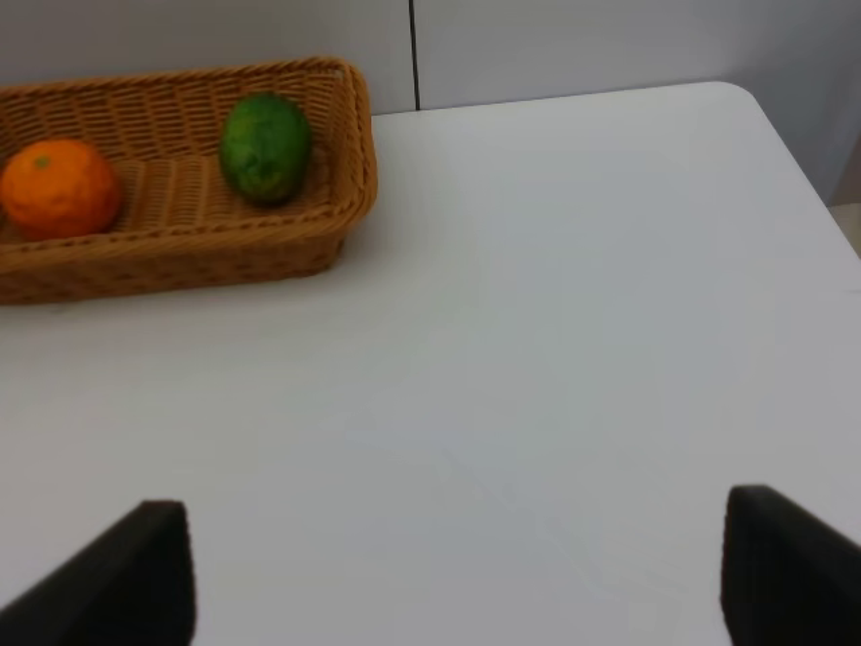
Let's figure out how wide the green lime-like fruit is. (Unit: centimetres) -> 5.3
I want to know how far the tan basket is from the camera. (Unit: centimetres) -> 44.8
